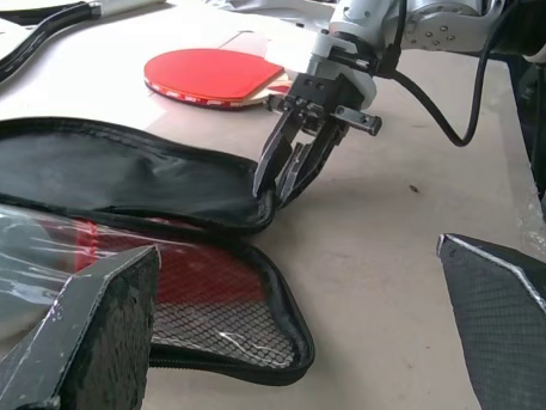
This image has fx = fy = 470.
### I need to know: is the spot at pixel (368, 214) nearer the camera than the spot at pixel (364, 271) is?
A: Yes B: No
B

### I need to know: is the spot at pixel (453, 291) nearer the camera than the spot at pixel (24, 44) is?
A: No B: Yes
B

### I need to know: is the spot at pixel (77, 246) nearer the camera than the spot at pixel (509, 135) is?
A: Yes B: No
A

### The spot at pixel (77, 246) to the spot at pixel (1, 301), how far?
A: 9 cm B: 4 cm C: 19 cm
B

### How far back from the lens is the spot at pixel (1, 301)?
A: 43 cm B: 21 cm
B

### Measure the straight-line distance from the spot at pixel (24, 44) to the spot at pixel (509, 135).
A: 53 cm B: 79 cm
A

